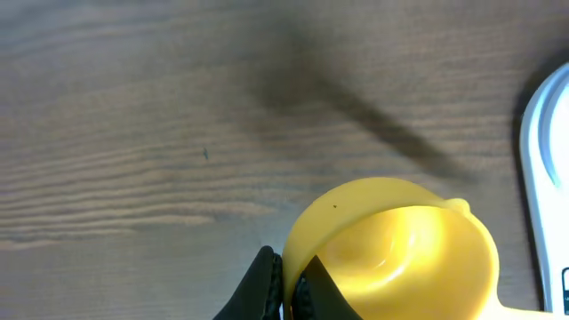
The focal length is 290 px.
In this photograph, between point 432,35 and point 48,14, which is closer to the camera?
point 432,35

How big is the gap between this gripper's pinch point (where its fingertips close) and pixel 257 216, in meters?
0.168

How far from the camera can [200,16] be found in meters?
0.282

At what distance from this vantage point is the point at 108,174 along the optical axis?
27.8cm

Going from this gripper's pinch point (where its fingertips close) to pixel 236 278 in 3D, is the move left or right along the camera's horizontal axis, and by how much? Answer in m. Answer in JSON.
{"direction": "left", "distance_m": 0.043}

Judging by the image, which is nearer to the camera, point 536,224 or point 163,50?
point 536,224

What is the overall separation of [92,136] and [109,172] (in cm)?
4.2

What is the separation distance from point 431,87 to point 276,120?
14.1 cm

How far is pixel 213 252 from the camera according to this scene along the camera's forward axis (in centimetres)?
26.2

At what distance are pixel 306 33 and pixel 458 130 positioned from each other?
6.36 inches

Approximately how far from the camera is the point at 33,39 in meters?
0.298

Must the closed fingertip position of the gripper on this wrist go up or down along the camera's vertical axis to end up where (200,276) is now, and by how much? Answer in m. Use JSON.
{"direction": "down", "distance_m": 0.071}

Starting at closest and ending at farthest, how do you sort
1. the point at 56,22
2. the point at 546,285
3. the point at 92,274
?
the point at 546,285 → the point at 92,274 → the point at 56,22

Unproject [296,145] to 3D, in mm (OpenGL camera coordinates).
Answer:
(9, 14, -262)

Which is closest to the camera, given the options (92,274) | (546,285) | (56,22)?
(546,285)

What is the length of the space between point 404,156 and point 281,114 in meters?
0.116

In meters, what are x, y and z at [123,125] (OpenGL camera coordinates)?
(-0.160, 0.034, -0.280)

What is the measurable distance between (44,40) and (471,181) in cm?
43.7

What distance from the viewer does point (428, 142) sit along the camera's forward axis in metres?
0.251

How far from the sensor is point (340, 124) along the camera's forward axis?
0.260 m

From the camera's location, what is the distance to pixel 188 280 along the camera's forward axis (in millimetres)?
262

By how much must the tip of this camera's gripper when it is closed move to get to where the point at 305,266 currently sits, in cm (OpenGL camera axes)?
(0.6, 0.6, 1.9)

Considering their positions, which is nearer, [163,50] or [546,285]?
[546,285]

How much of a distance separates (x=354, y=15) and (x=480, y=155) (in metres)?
0.167

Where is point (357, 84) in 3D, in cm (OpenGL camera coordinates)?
(6.5, 6.9, -26.1)

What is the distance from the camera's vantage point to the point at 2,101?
29.6 centimetres

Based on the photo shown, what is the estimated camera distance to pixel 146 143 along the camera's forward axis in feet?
0.907
